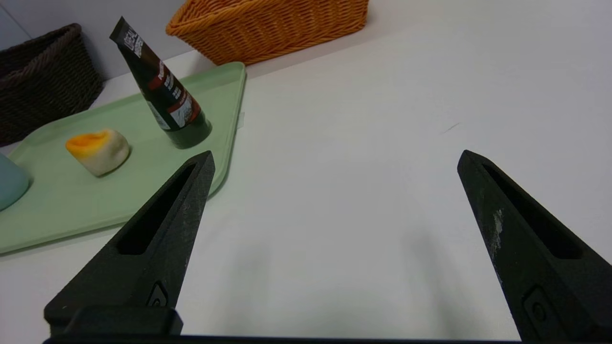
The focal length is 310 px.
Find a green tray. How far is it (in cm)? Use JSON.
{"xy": [73, 203], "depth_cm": 32.7}
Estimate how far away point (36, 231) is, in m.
0.312
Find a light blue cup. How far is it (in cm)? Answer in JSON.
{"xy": [13, 177], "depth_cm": 36.9}
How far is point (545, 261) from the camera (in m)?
0.070
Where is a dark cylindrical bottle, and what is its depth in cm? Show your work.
Pixel: (177, 111)
Endpoints: (142, 94), (170, 71)
Size in pixels = sqrt((170 - 142)**2 + (94 - 71)**2) = 36 px
True size ~ 3.4 cm
Depth = focal length * true size / size in pixels = 310 * 3.4 / 36 = 29.3 cm
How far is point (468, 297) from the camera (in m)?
0.160
